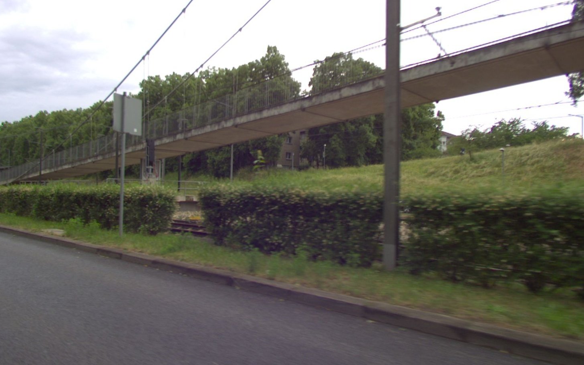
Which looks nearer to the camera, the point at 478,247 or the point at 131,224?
the point at 478,247

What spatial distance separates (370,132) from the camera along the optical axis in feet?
203

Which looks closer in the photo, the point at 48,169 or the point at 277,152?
the point at 48,169

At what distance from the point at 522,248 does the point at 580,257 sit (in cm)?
59

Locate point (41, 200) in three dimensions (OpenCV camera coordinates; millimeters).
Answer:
(-9985, 682, 15161)

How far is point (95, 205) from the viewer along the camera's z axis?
12157 mm

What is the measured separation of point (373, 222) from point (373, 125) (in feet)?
186

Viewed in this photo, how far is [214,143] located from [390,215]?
16.9 metres

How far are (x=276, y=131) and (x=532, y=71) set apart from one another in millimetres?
10669

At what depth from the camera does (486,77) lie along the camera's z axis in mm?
12620

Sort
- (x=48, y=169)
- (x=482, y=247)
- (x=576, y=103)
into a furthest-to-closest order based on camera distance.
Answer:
(x=576, y=103), (x=48, y=169), (x=482, y=247)

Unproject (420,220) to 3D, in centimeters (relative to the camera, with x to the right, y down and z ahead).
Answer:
(193, 56, 627)

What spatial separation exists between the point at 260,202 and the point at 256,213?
429 millimetres

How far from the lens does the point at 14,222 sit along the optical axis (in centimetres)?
1250

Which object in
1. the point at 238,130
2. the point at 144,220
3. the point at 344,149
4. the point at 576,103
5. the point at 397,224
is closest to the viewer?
the point at 397,224

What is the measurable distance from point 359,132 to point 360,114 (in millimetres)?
41216

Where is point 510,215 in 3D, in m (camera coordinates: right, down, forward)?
(2.86, 0.42, 5.55)

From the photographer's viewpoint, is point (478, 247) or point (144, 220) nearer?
point (478, 247)

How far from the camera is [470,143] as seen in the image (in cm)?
4483

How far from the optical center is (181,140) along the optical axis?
819 inches

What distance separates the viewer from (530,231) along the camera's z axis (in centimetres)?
564

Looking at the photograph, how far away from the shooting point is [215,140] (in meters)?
21.0

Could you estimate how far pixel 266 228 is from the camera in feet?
26.5
